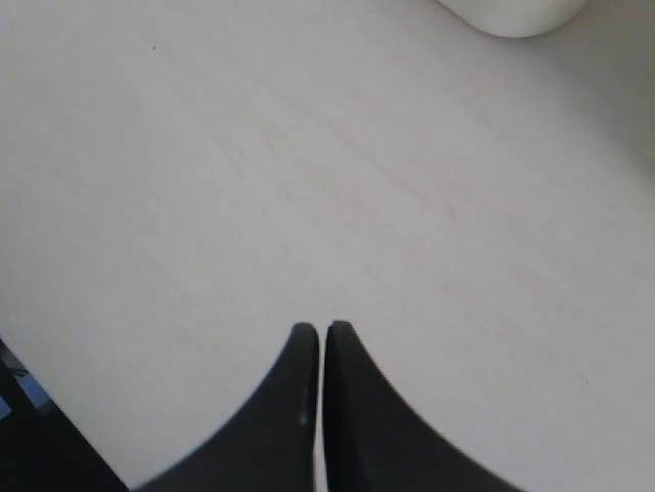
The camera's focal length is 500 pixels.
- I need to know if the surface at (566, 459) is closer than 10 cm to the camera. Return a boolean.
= False
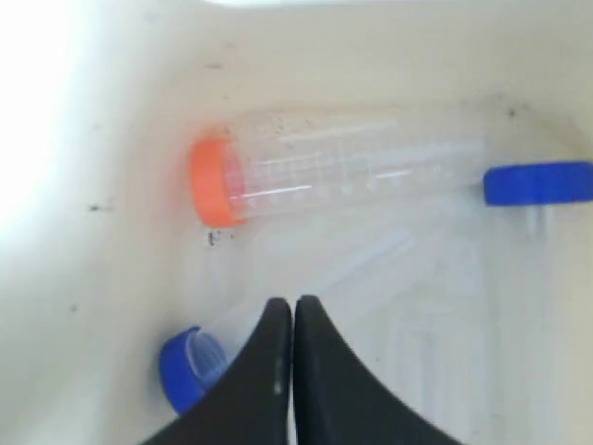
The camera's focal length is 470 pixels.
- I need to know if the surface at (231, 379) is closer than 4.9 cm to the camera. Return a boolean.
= False
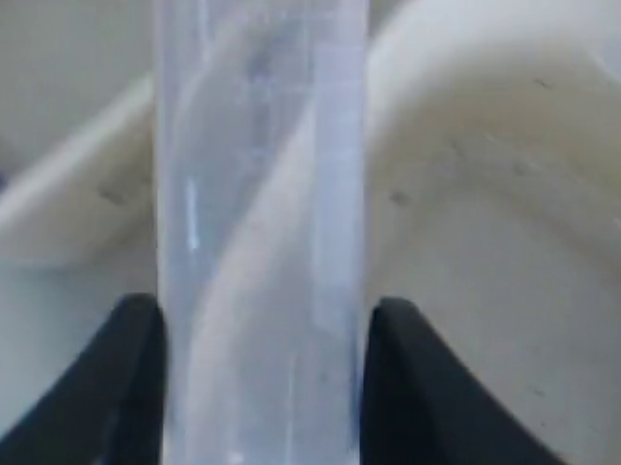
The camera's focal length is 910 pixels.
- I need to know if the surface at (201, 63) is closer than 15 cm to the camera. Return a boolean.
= True
